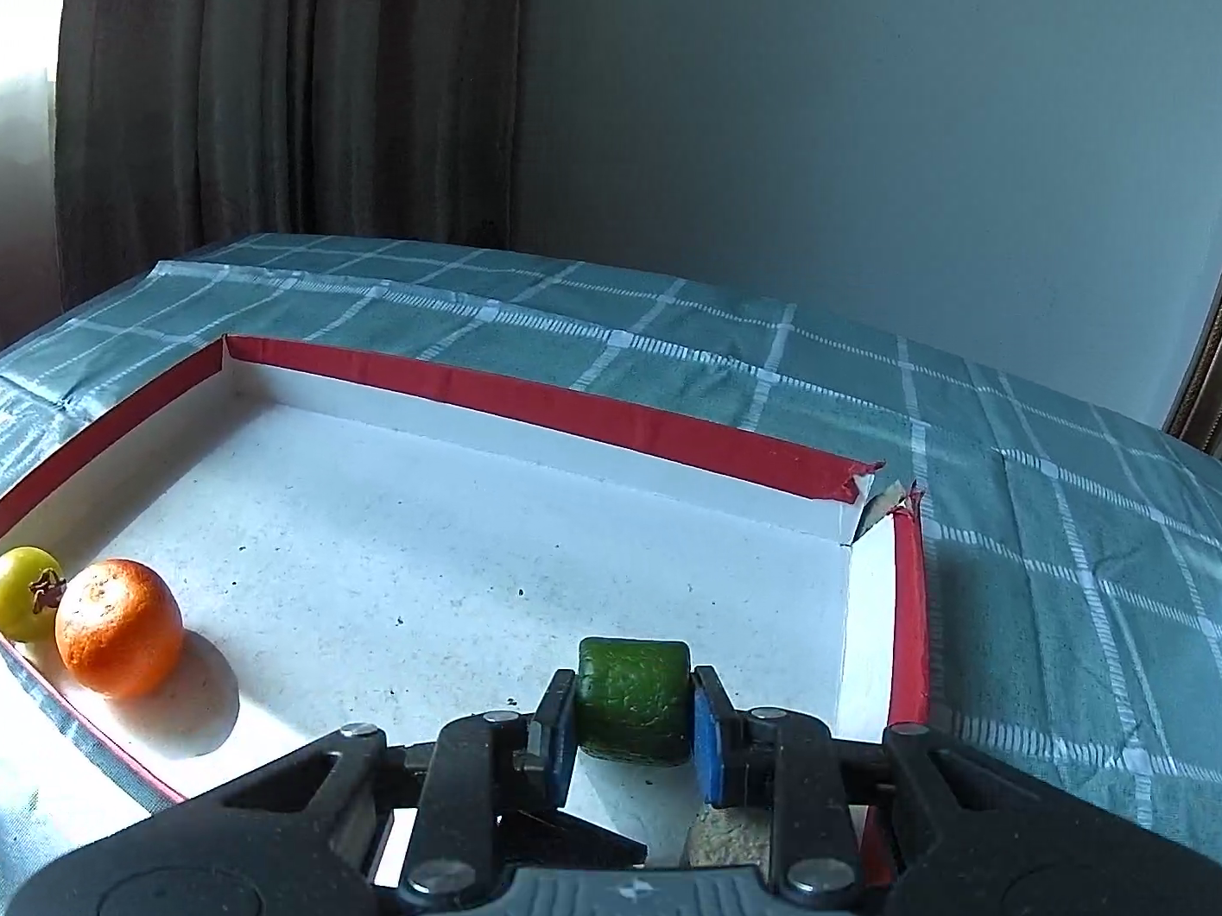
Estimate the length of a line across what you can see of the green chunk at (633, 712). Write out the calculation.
Real size ≈ 2.6 cm
Endpoints: (631, 761), (637, 640)
Apparent size = sqrt((637 - 631)^2 + (761 - 640)^2) = 121 px
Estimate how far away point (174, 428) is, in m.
0.25
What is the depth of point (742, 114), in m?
0.85
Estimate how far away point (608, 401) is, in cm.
24.1
